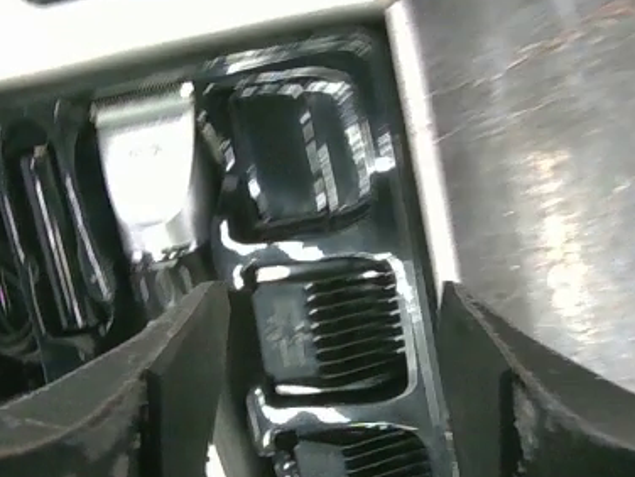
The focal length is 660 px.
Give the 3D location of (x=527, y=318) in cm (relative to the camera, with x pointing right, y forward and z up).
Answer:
(8.4, 26.3, -3.2)

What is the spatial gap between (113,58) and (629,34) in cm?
18.1

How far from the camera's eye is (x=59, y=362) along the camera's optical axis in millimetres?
250

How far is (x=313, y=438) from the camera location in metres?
0.24

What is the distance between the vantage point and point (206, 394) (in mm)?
133

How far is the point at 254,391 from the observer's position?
0.780ft

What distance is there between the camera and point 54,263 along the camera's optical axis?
0.24m

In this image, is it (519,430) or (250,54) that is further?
(250,54)

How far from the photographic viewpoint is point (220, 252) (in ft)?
0.75

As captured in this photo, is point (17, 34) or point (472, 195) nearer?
point (17, 34)

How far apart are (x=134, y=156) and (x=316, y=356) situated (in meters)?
0.10

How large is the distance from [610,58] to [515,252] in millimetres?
81

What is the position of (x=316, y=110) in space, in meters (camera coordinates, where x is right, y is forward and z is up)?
(0.000, 0.220, 0.043)

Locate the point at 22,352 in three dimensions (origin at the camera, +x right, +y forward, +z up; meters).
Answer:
(-0.114, 0.260, -0.044)

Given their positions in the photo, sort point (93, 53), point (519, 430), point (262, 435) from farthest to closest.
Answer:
point (262, 435) > point (93, 53) > point (519, 430)

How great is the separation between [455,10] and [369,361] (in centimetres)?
13.2

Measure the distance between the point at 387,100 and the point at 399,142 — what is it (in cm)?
1.3

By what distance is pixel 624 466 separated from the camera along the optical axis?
5.6 cm

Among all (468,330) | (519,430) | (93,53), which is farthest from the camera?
(93,53)

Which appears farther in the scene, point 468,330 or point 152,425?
point 468,330

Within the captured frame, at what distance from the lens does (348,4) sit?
7.55 inches

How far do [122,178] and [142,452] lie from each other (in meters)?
0.16

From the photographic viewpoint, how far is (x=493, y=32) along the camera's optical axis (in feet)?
0.79
